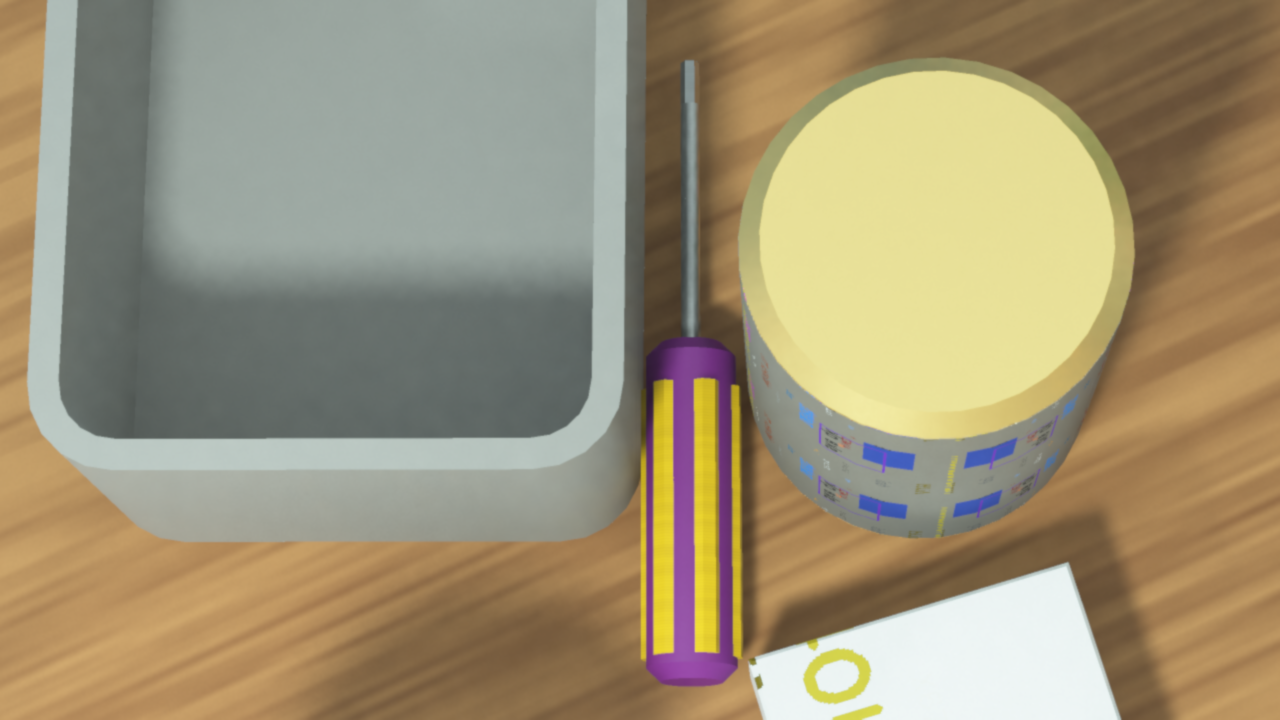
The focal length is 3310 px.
Operator: Measured from the camera, is the can seen at 930,293 farther than the surface at 502,115? (Y/N)
Robot: N
Operator: Measured from the camera, is the surface at 239,332 farther than the surface at 825,147? (Y/N)
Robot: Y
Operator: Measured from the camera, is the surface at 407,454 farther than the surface at 150,66? (Y/N)
Robot: N
Operator: What distance separates the surface at 150,66 from the screwdriver seen at 691,471?
Robot: 15.7 cm
Operator: What distance is the screwdriver seen at 691,471 from the camera at?
Robot: 69.9 cm
Operator: Distance of the can seen at 930,293 relative to the surface at 239,332?
Robot: 18.4 cm
Operator: what's the real distance the surface at 542,492 to the surface at 224,274
Robot: 10.9 cm
Operator: Estimate the distance from the camera to the surface at 542,492.
Robot: 66.5 cm
